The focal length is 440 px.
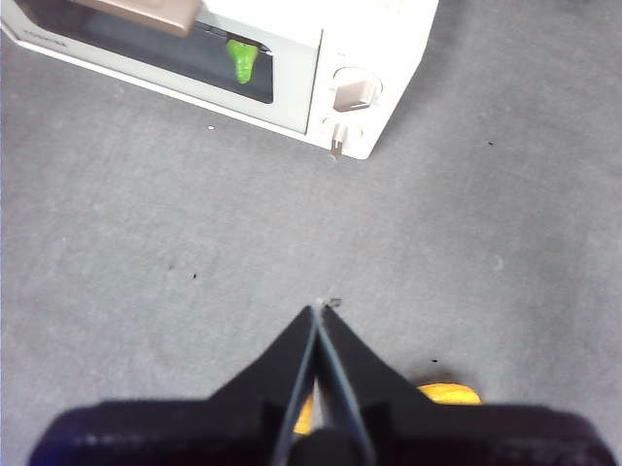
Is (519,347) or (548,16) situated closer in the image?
(519,347)

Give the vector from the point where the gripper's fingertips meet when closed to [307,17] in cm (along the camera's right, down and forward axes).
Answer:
(-0.8, -16.0, 14.5)

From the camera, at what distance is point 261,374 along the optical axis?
0.09 meters

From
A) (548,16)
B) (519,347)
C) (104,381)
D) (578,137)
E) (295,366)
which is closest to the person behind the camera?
(295,366)

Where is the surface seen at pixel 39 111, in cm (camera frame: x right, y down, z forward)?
(-28.0, -12.1, 44.1)

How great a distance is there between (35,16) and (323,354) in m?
0.42

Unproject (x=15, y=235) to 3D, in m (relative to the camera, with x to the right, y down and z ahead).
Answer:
(-0.286, 0.004, 0.414)

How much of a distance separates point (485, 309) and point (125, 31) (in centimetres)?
42.9

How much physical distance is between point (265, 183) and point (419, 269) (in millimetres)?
183

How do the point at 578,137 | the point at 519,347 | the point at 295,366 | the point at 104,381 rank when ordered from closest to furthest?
the point at 295,366
the point at 104,381
the point at 519,347
the point at 578,137

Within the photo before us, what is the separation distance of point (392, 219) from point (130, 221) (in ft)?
0.86

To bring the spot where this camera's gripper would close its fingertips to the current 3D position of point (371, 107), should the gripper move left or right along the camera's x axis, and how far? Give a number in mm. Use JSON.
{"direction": "right", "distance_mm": 40}

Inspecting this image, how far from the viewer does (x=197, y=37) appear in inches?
13.43

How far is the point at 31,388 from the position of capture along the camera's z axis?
0.39m

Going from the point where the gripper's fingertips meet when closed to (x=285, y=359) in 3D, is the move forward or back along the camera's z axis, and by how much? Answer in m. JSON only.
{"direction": "back", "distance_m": 0.029}

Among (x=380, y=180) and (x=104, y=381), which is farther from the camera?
(x=380, y=180)

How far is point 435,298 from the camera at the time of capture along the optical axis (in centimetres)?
45.0

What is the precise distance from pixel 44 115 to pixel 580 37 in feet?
2.04

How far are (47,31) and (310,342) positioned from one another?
1.398ft

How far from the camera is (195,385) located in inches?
15.95

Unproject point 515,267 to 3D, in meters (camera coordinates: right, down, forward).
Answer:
(0.209, 0.039, 0.467)

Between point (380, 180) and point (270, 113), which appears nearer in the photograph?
point (270, 113)

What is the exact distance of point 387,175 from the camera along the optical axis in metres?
0.47

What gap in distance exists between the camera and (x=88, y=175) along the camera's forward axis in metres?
0.43

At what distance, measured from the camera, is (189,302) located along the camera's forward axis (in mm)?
420

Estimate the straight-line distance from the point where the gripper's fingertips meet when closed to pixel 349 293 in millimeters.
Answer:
320

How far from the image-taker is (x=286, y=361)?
93 mm
